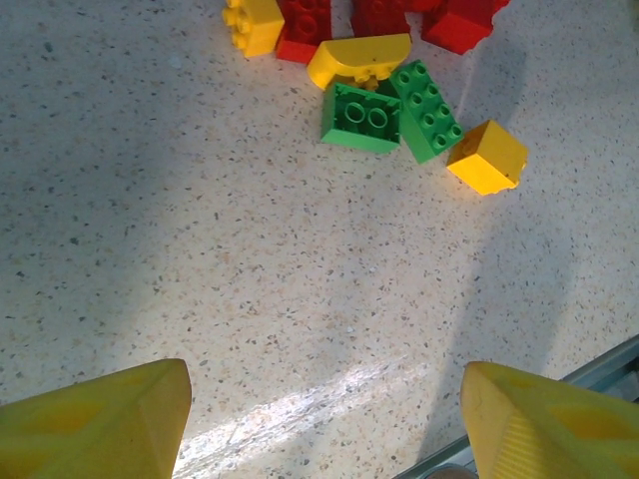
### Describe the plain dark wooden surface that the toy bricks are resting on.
The surface isn't dark wood; it is pale and speckled.

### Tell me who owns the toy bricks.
Can't tell from the photo.

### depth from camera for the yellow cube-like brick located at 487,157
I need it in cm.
26.0 cm

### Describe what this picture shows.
Red, yellow and green toy bricks lie on a pale speckled surface, with two yellow gripper fingers at the bottom edges of the view.

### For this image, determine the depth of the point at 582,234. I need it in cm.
32.8 cm

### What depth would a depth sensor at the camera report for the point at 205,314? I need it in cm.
21.6 cm

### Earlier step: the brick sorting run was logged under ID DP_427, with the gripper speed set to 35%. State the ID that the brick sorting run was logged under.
DP_427

